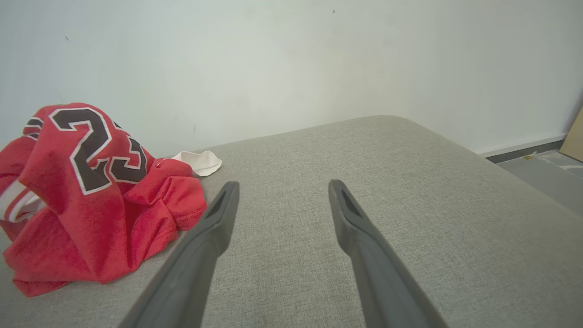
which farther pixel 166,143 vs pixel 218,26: pixel 166,143
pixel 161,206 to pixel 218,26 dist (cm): 43.9
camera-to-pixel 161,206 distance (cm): 22.2
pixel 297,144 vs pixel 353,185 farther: pixel 297,144
